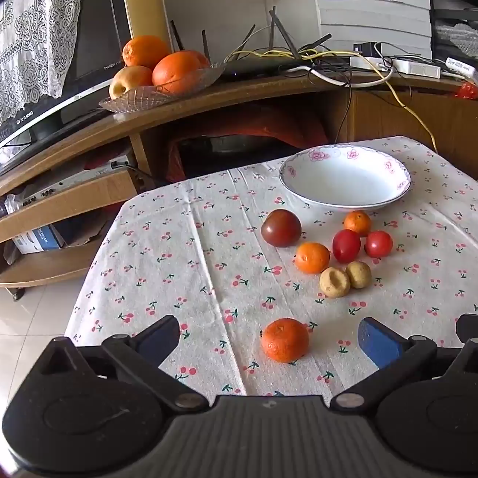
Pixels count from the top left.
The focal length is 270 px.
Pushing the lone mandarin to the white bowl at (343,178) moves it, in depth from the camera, farther
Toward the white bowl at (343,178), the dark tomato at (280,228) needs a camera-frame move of 0.099 metres to the right, 0.085 metres up and 0.104 metres forward.
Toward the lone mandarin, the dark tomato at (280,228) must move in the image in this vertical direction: down.
